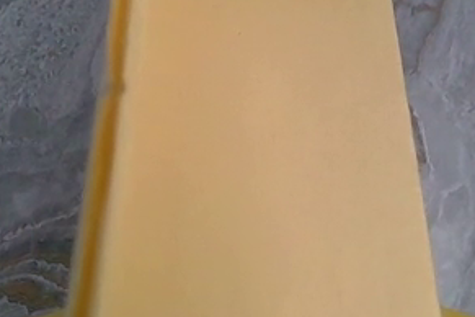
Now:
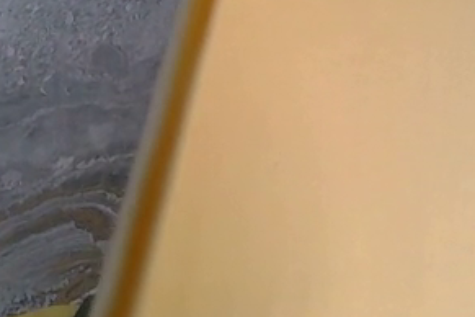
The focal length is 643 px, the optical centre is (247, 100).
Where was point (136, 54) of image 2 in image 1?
[53, 113]
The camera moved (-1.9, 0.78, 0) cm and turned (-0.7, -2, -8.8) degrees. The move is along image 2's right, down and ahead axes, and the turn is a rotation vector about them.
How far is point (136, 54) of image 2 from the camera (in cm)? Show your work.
Match in image 1: (53, 113)
Lens distortion: small
Without the rotation = (53, 113) rotated by (0.7, 2, 8.8) degrees = (78, 77)
Parallax in x = 78 - 136 = -58 px
Pixels from centre = 78 - 247 = -169 px
Depth = (focal length * move right - pixels from centre * move ahead) / parallax = (643 * (-1.9) - (-169) * 0) / (-58) = (-1221.7 - 0) / (-58) = -1221.7 / (-58) = 21.1 cm
